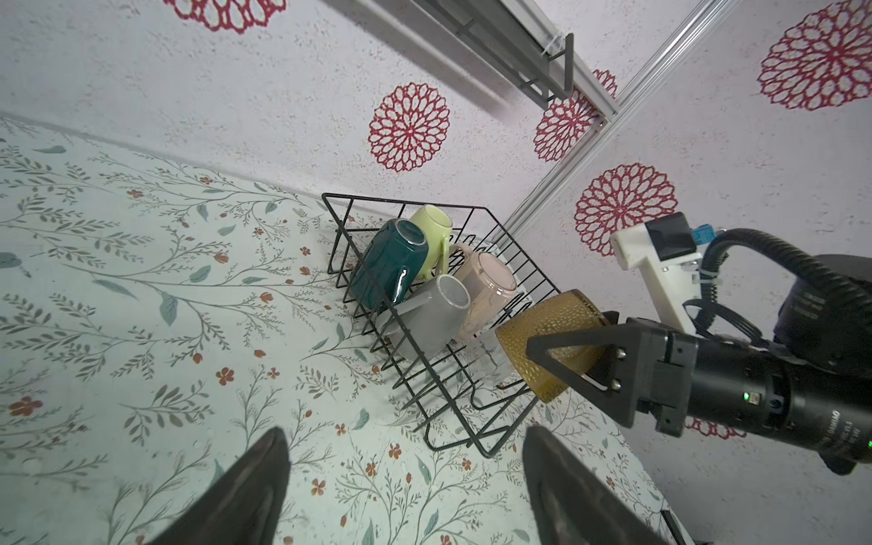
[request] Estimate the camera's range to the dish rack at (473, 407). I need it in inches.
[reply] 18.1in, roughly.
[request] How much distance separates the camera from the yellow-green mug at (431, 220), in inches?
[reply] Maybe 19.0in.
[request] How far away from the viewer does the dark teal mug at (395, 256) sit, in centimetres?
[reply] Estimated at 38.7cm.
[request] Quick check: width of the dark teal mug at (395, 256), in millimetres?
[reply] About 73mm, judging by the image.
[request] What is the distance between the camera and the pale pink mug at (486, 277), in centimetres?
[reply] 43.0cm from the camera.
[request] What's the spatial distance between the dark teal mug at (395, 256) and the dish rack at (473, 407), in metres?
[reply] They're about 0.251m apart.
